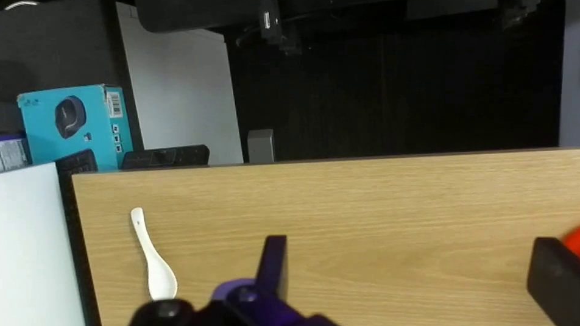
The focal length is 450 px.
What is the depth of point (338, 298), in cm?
60.8
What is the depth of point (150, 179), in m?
0.612
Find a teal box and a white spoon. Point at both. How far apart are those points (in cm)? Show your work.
Teal box: at (75, 117), depth ≈ 77.3 cm
White spoon: at (161, 279), depth ≈ 63.3 cm
Gap in the image plane ≈ 32.4 cm
Depth gap = 77.3 − 63.3 = 14.0 cm
Total distance = √(gap in the image plane² + depth gap²) = √(32.4² + 14.0²) = 35.3 cm
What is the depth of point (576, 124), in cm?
102.4
